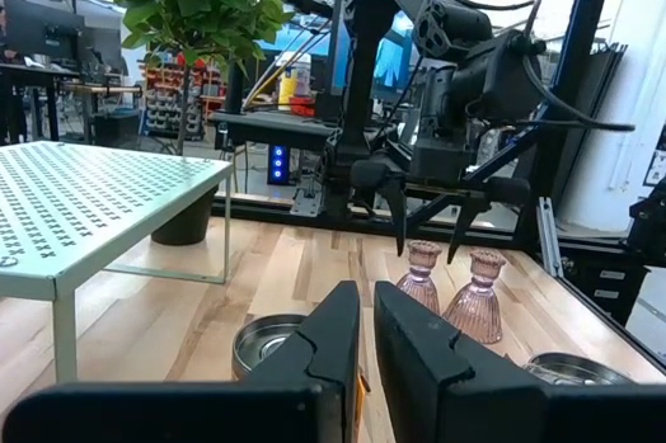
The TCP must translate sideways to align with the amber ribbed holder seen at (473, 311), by 14.2 centimetres to the right.
